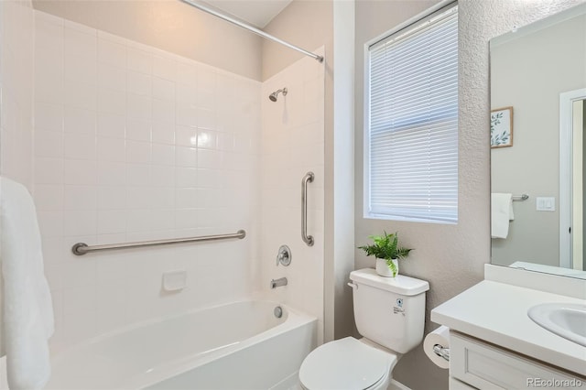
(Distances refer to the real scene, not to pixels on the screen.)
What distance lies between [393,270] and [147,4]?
2.29m

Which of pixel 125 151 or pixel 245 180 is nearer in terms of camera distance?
pixel 125 151

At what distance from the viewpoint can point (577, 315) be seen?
2.91ft

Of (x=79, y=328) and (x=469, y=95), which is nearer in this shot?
(x=469, y=95)

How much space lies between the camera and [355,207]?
182cm

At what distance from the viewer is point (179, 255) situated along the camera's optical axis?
6.31ft

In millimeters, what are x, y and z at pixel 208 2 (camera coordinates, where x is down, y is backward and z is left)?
(-1438, -2020, 632)

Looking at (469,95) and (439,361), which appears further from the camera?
(469,95)

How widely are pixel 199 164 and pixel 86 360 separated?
133 centimetres

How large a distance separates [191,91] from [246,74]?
52 cm

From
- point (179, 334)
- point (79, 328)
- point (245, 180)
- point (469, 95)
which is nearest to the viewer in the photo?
point (469, 95)

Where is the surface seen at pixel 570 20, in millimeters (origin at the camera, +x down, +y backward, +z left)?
(-666, -1033, -1061)

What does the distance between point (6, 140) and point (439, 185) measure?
6.45 ft

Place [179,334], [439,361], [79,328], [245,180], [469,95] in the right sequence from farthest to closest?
[245,180] > [179,334] > [79,328] > [469,95] > [439,361]

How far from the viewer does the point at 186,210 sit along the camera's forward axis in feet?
6.40

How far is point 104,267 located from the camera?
1.65m

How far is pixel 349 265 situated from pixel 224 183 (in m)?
1.12

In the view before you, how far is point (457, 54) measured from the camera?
138cm

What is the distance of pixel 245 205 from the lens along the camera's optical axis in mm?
2254

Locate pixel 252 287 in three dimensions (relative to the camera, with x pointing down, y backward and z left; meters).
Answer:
(0.79, -2.29, 0.34)

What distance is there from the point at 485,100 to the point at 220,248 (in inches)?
74.9

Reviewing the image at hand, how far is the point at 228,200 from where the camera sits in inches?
85.0

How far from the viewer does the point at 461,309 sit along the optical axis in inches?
35.9
